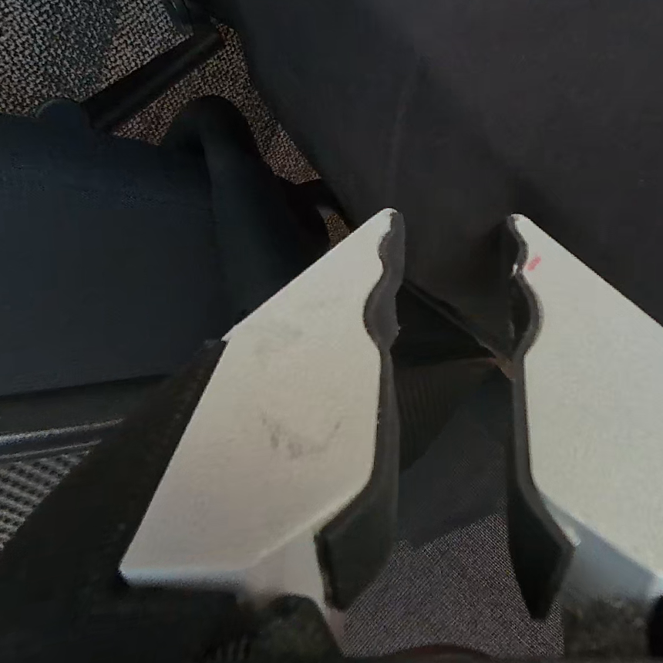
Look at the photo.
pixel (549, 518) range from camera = 68 mm
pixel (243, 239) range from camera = 332 mm
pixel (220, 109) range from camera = 418 mm
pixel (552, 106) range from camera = 141 mm
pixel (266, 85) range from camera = 256 mm
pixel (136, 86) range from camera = 693 mm
